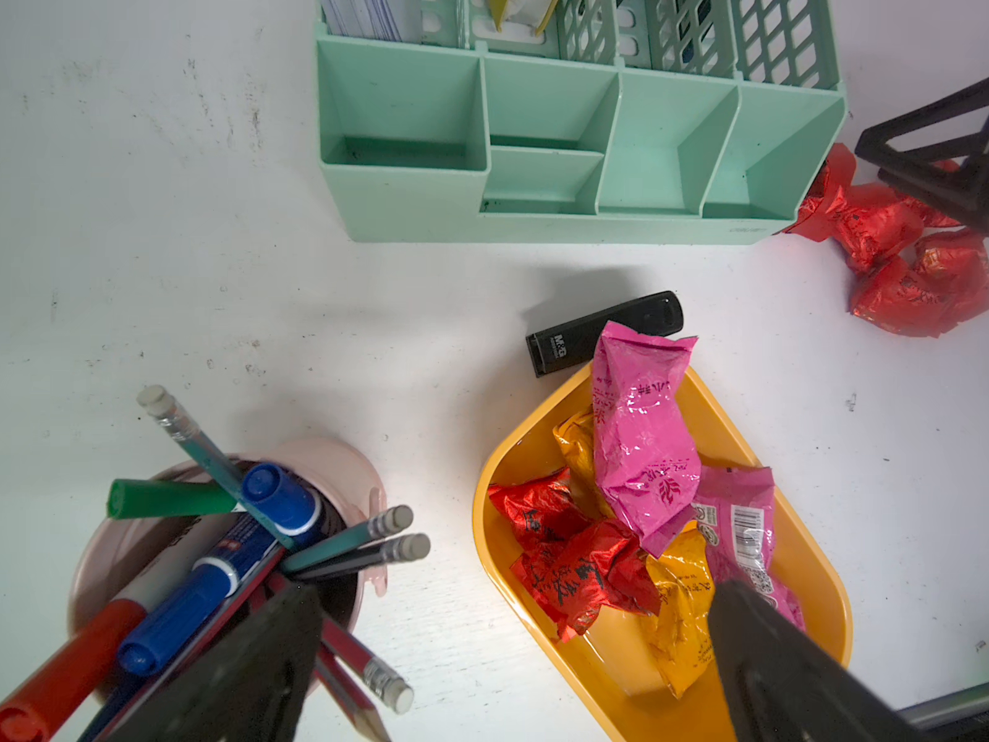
How far must you still advance to be level with the small black bar seen at <572, 344>? (Unit: millimeters) Just the number. -> 189
up/down in my cam frame to face the storage box seen at <606, 668> -> down
Hey, is the hand aimed at the small black bar seen at <572, 344> to within about 30 mm? -> no
How far left or right should I steer the arm to line up with the storage box seen at <606, 668>? (Unit: millimeters) Just the number. Use signs: + is right. -> +62
In gripper-forward terms, how far away is the storage box seen at <606, 668> from the tips? (Unit: millimeters) Just the number. -> 107
